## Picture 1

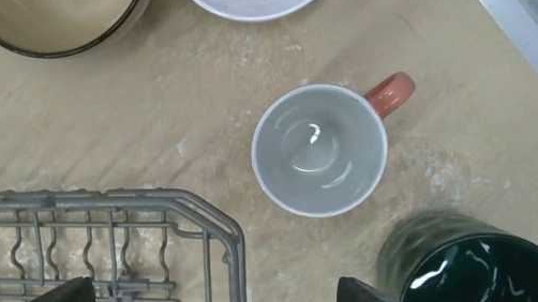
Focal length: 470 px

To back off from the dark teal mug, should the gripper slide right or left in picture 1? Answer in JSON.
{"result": "left"}

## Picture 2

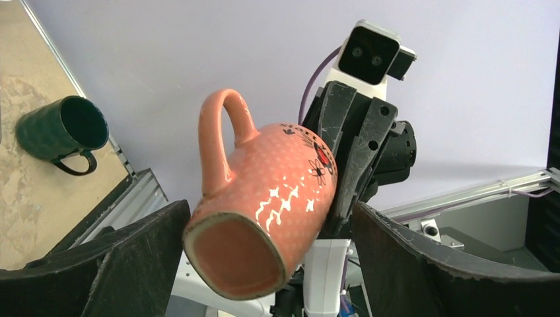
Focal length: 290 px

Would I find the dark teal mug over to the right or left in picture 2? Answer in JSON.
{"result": "left"}

